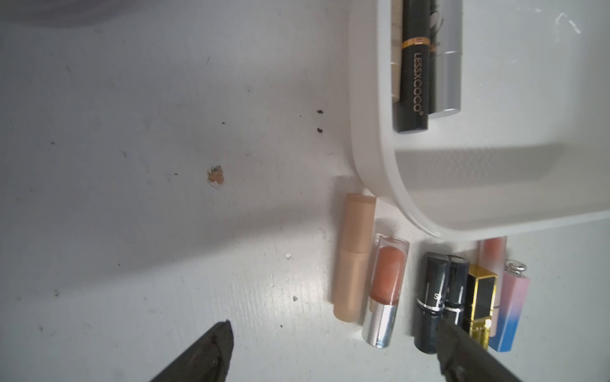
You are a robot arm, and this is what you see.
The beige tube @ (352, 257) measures 2 cm across.
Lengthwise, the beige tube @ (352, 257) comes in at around 9 cm.
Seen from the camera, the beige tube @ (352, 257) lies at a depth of 15 cm.
